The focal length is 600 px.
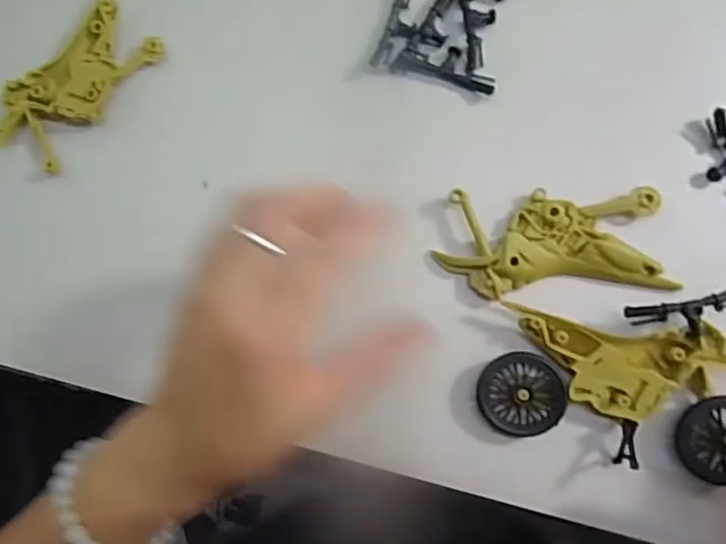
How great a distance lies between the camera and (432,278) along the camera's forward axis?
30.1 centimetres

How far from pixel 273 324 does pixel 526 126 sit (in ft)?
0.583

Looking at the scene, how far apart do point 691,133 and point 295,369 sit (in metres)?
0.225

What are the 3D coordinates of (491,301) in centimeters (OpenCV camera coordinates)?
(5.8, 1.5, 29.6)

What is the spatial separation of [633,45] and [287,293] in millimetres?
225

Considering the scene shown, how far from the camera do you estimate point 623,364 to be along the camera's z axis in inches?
11.39

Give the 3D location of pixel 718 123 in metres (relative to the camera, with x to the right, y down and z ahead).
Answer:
(0.158, -0.067, 0.309)

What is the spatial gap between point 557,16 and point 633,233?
0.113 meters

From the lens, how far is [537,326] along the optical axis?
29.3 centimetres

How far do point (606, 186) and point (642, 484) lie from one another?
0.138 meters

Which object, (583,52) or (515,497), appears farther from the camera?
(583,52)

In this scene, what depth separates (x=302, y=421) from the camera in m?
0.226

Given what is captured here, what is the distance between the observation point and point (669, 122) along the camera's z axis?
315 millimetres

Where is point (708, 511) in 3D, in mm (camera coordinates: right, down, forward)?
(150, 107, 293)

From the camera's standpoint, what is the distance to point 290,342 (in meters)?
0.209

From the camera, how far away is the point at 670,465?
294 millimetres

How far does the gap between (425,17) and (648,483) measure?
0.246m

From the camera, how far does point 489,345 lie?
0.293m

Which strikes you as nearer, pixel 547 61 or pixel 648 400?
pixel 648 400

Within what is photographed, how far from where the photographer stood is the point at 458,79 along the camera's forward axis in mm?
314
